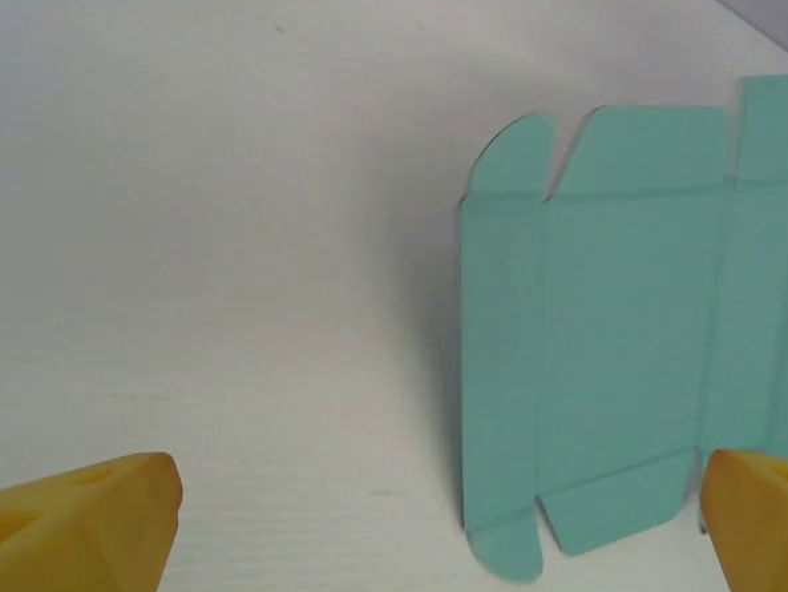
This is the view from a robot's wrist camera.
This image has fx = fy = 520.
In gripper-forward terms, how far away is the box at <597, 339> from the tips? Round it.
12 centimetres
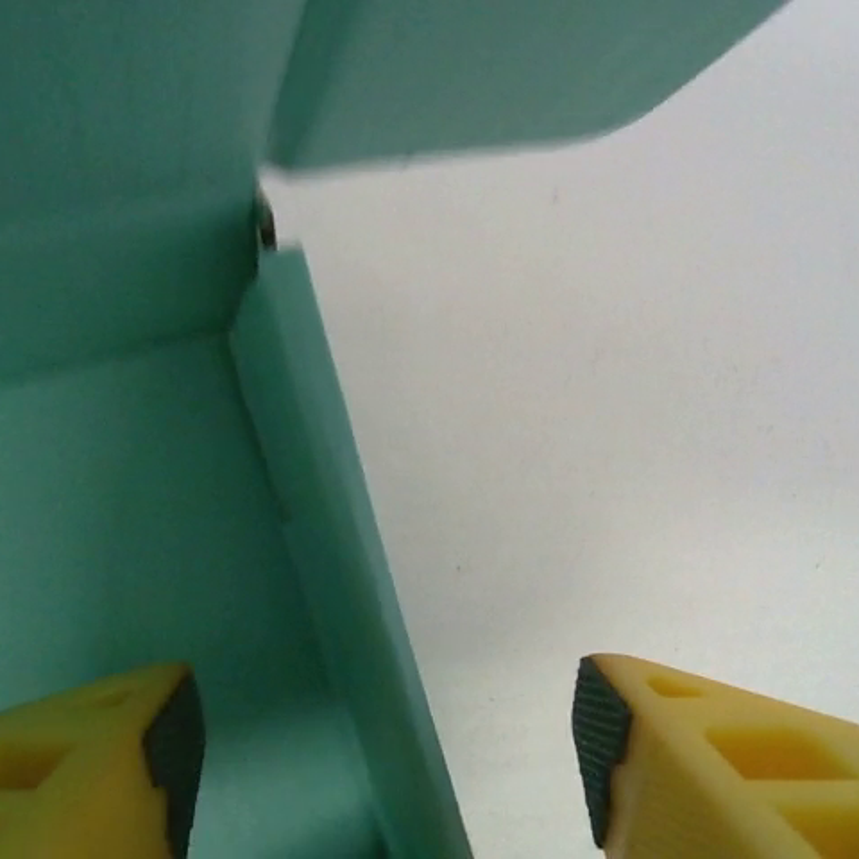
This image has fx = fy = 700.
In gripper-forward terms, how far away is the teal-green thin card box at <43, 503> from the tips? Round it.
2 centimetres
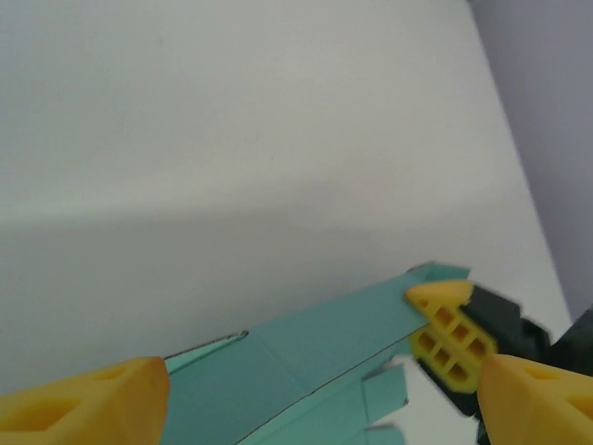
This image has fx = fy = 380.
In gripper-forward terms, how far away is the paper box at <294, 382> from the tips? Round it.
4 centimetres
